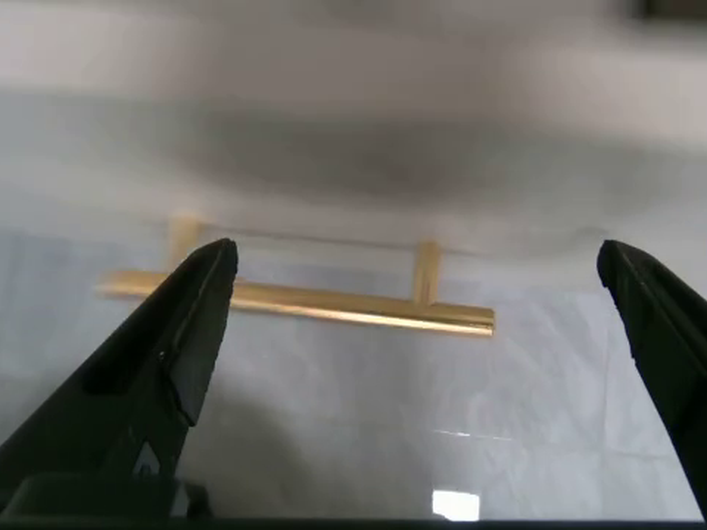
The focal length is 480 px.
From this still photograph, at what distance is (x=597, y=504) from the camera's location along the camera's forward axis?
572 millimetres

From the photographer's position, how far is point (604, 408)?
0.59 m

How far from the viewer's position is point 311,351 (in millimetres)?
645

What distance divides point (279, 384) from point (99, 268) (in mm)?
308

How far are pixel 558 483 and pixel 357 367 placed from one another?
0.951 ft

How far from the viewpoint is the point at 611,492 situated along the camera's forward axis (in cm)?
57.6

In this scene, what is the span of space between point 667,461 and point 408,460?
330mm

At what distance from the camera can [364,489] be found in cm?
60.9

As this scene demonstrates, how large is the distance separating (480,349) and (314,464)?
0.26 metres

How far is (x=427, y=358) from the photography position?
61.7 cm

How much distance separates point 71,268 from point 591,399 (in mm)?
730

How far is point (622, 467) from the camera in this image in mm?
579

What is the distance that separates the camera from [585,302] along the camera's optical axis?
603 mm

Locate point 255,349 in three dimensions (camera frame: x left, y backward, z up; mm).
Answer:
(131, -661, -114)

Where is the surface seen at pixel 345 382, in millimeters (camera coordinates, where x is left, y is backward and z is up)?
(9, -631, -153)

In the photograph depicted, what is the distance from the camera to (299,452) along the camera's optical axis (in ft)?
2.06

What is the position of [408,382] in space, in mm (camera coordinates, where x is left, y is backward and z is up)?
(-72, -616, -150)

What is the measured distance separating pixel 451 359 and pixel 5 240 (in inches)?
25.94
